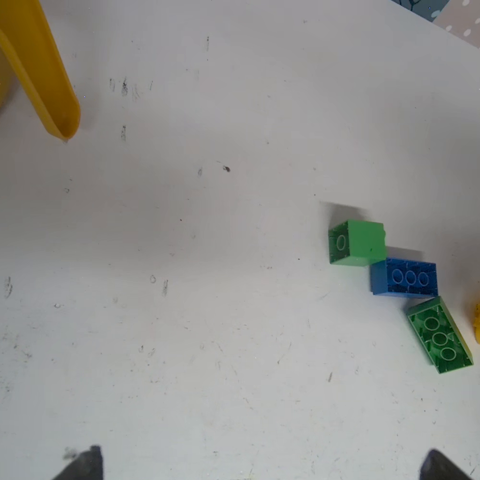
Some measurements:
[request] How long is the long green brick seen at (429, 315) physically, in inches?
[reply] 3 inches.
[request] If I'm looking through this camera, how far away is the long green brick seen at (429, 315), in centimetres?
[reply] 31 centimetres.
